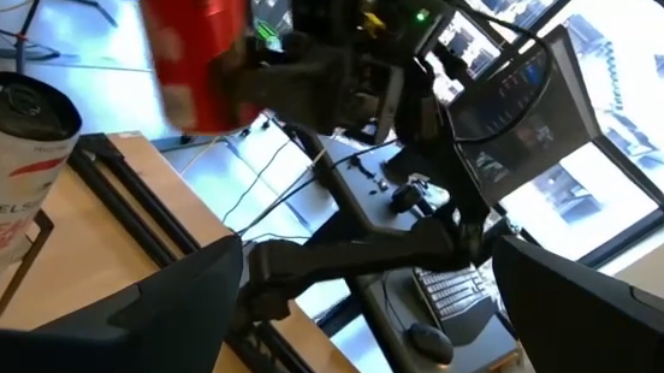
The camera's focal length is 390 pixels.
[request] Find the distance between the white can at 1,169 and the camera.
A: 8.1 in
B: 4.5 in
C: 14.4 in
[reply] A
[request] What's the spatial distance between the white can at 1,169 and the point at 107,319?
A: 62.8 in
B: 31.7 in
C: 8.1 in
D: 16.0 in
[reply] C
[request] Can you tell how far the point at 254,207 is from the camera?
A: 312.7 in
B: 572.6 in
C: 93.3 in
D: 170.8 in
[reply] C
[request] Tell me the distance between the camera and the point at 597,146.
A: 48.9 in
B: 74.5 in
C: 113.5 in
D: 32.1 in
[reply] C
